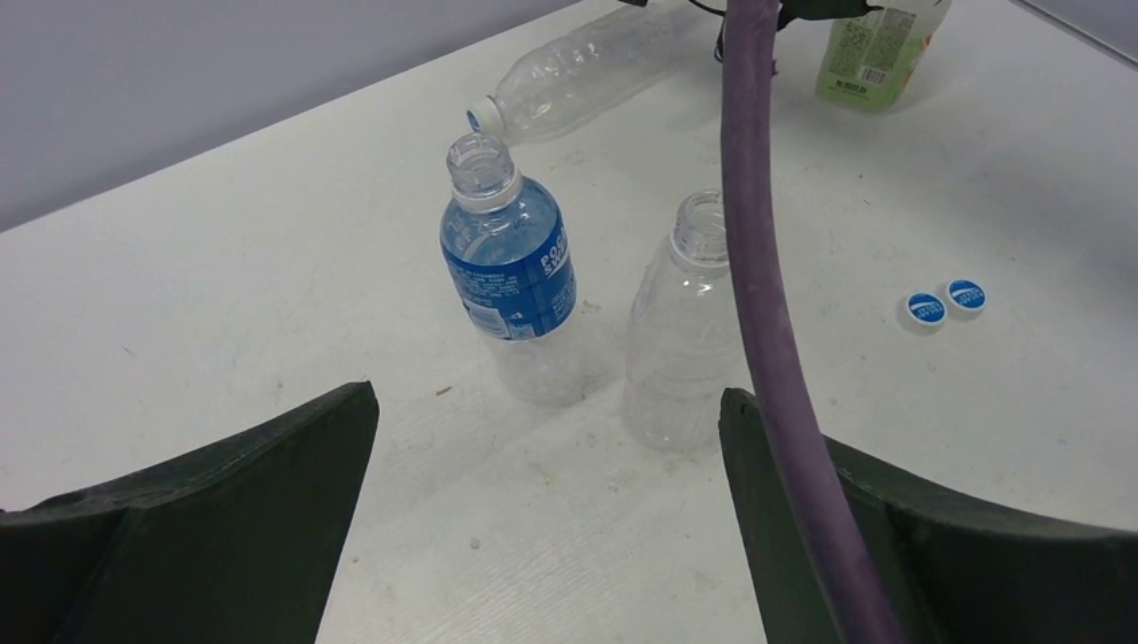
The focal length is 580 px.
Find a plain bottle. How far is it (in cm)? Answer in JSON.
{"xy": [591, 70], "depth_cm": 56.4}
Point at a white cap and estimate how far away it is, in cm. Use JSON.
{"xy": [483, 114], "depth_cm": 52.5}
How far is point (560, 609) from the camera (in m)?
0.344
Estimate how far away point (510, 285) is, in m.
0.279
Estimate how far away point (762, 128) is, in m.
0.078
